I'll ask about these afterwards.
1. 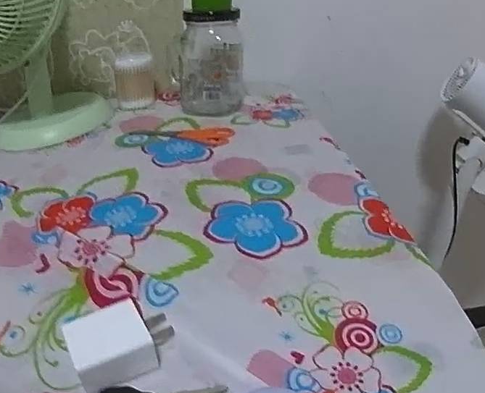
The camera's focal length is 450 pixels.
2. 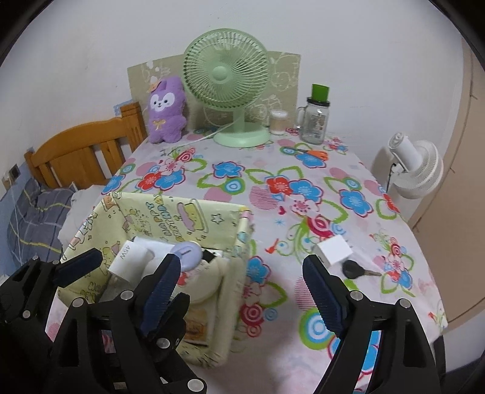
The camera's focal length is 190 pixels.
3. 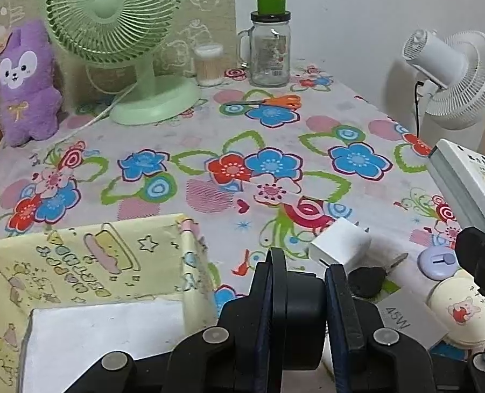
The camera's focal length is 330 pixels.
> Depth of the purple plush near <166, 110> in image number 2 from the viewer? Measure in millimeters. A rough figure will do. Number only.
477
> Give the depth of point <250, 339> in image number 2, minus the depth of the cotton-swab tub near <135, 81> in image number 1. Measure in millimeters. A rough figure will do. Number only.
-430
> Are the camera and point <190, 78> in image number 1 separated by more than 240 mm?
Yes
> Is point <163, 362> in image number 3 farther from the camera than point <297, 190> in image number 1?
No
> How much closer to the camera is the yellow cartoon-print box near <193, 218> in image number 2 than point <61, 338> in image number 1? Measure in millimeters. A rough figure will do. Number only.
47
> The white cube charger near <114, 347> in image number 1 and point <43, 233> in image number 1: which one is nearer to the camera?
white cube charger near <114, 347> in image number 1
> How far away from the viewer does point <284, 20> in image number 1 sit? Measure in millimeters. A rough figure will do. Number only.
670
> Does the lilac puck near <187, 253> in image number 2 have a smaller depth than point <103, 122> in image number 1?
Yes
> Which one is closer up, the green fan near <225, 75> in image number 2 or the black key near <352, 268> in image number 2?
black key
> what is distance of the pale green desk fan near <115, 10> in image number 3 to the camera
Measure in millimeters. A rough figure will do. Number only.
361
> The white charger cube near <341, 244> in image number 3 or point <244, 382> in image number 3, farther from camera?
white charger cube near <341, 244> in image number 3
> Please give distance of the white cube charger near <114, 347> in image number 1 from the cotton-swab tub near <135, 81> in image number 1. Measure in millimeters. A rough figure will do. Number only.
463
